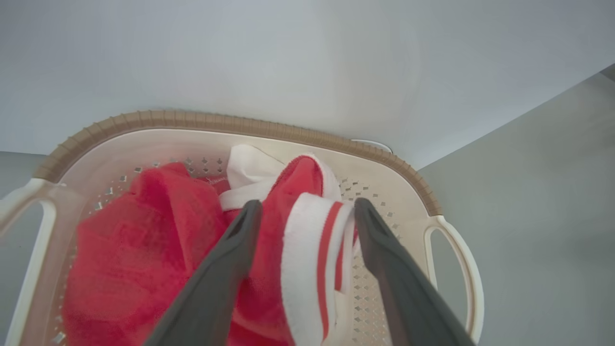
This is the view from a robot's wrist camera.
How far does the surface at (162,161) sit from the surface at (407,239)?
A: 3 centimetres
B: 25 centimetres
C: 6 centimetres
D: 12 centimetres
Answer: B
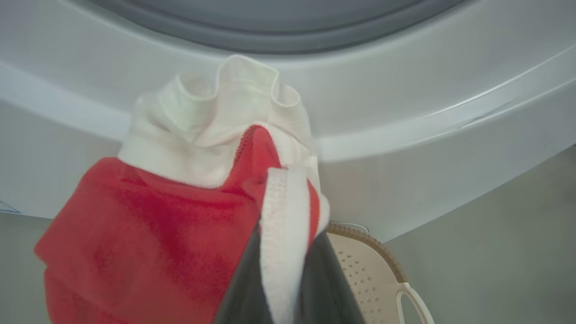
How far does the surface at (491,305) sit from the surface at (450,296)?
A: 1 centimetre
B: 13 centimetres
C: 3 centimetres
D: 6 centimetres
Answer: B
